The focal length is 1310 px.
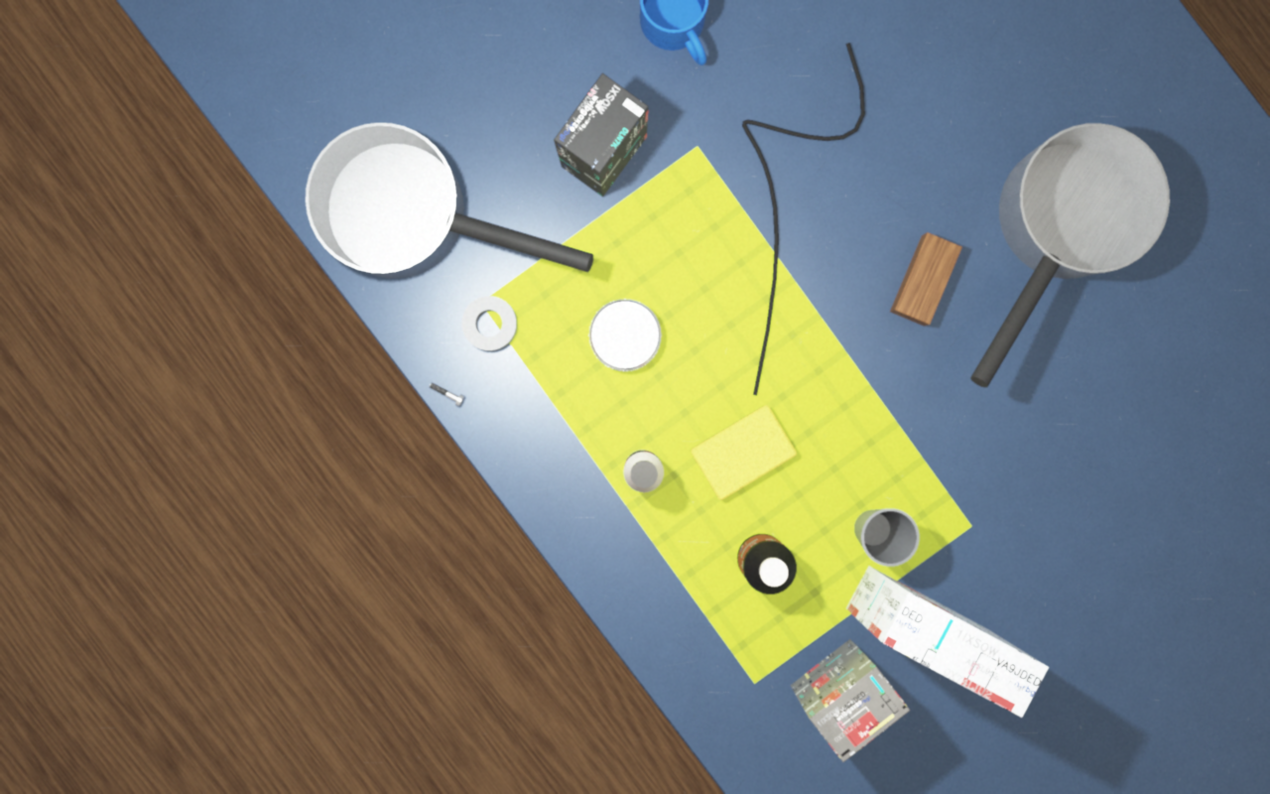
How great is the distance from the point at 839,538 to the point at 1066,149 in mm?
542

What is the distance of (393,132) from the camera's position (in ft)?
4.980

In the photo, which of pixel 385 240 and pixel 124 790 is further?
pixel 124 790

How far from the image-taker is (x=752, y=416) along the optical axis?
5.098 ft

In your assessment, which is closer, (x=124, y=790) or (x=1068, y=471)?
(x=1068, y=471)

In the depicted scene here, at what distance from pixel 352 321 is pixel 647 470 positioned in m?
1.036

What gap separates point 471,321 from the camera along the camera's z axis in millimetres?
1559

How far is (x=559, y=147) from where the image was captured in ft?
4.736

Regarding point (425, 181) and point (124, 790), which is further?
point (124, 790)

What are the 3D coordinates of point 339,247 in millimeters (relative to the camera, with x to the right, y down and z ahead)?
(-353, -178, 1568)

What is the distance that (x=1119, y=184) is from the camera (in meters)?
1.580

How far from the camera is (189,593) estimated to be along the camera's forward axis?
230.7 centimetres

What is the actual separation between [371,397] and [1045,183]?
123.2 centimetres

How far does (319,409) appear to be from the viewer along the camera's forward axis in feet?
7.580

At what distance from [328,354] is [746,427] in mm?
1018

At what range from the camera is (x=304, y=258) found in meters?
2.312

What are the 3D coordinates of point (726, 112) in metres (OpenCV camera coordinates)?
(0.111, -0.343, 1.584)
